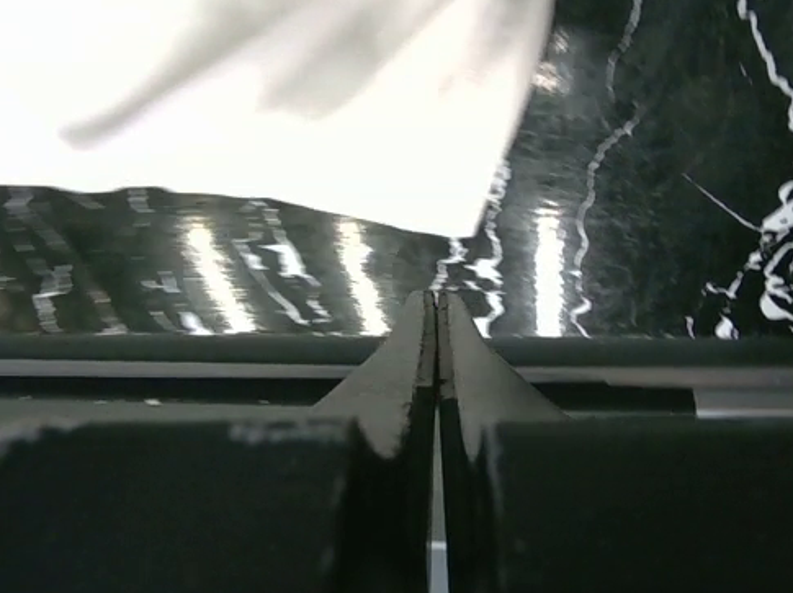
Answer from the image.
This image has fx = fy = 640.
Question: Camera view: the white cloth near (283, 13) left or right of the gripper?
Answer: left

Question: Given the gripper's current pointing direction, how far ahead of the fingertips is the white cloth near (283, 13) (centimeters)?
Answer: 5.8 centimeters

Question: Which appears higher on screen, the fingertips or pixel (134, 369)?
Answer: the fingertips

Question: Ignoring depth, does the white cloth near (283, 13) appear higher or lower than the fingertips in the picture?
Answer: higher

